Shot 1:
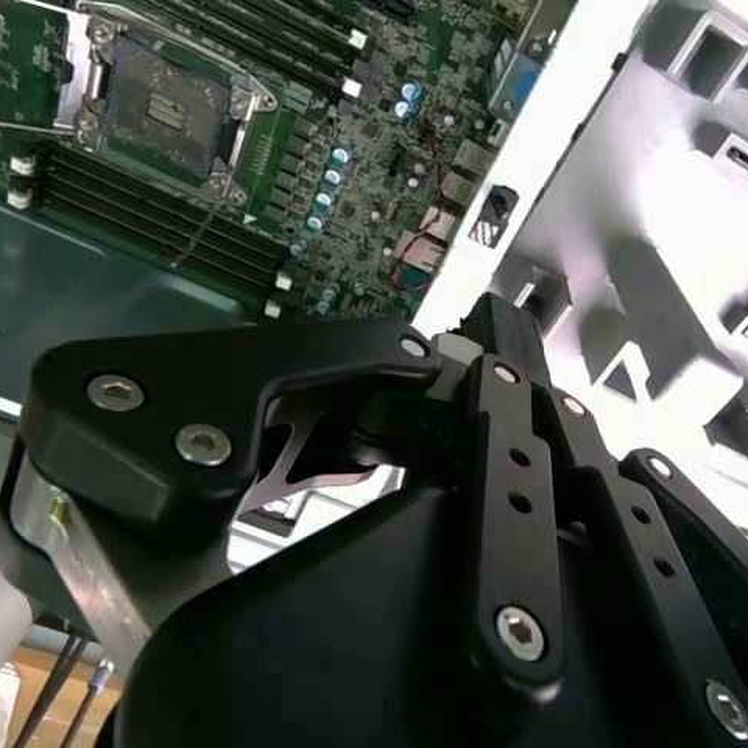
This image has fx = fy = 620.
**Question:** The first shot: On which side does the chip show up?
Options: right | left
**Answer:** left

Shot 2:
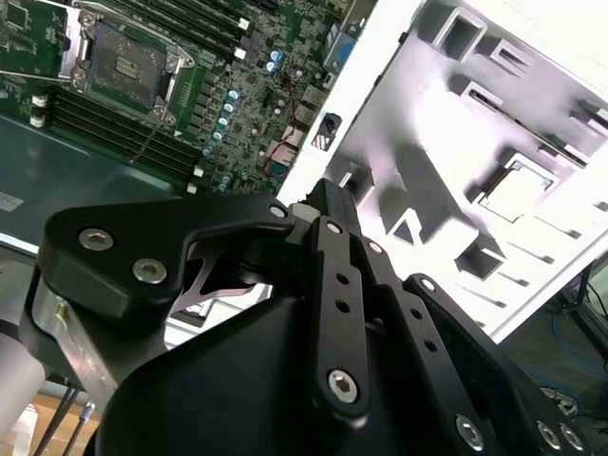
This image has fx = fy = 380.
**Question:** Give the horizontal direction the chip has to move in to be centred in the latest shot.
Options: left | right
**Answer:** right

